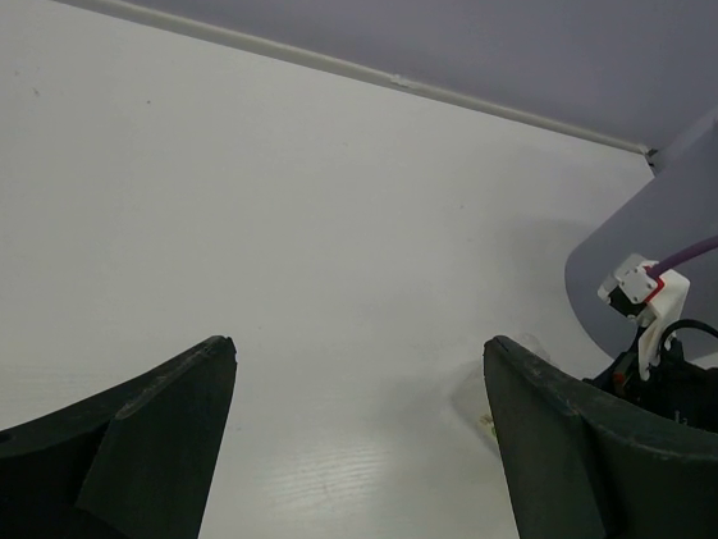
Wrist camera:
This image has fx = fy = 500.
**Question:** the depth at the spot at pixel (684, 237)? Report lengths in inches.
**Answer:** Looks like 18.5 inches.

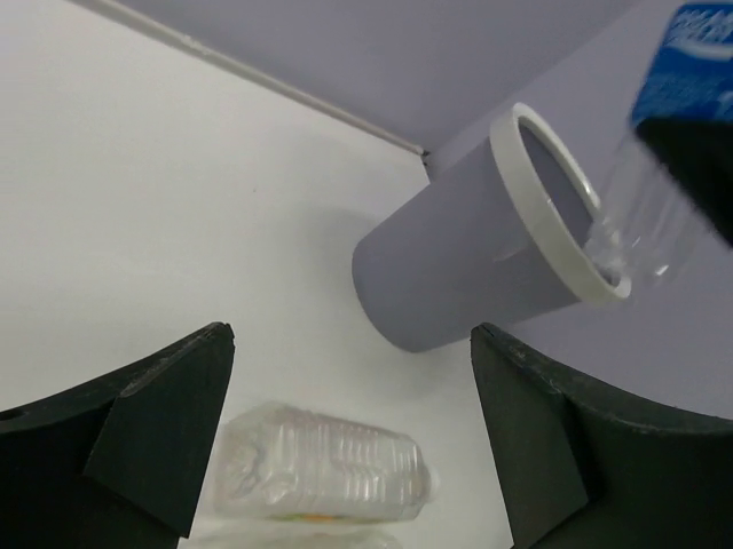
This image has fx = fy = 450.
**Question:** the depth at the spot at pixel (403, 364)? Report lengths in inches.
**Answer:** Looks like 23.5 inches.

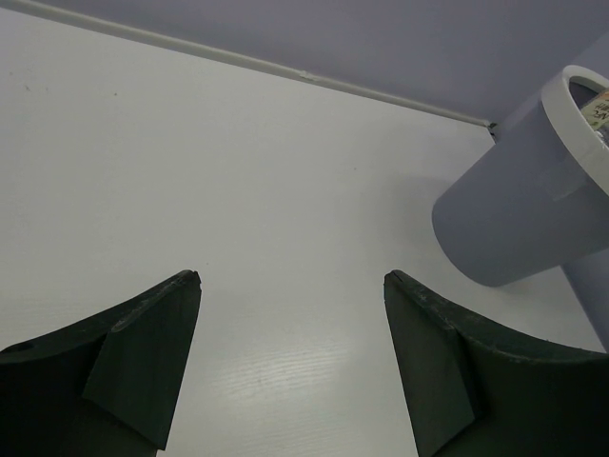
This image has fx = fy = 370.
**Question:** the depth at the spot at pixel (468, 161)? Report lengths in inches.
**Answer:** Looks like 30.9 inches.

